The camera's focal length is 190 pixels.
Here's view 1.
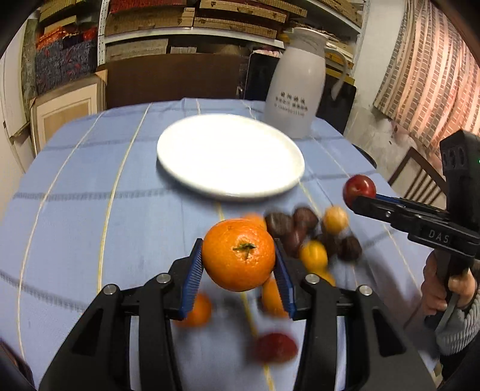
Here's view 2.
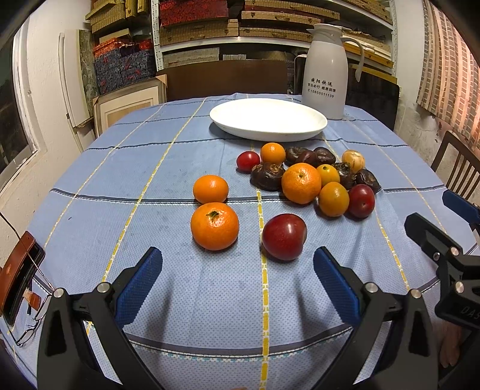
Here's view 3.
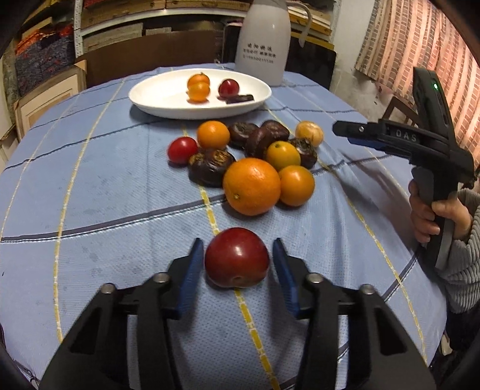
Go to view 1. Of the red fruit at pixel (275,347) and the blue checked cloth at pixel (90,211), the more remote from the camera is the blue checked cloth.
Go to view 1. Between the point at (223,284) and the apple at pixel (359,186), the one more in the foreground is the point at (223,284).
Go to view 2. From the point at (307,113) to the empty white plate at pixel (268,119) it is 105 millimetres.
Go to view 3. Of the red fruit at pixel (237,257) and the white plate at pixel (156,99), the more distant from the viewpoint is the white plate.
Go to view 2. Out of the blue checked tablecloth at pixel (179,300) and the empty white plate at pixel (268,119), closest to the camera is the blue checked tablecloth.
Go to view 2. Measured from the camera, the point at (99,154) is 343 millimetres away.
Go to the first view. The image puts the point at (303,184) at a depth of 325 millimetres.
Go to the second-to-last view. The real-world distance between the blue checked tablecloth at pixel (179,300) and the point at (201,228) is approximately 66 millimetres.
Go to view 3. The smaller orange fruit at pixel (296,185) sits 149 millimetres from the camera.
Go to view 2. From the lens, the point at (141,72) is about 1012 millimetres away.
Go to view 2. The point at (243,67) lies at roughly 1007 millimetres from the camera.
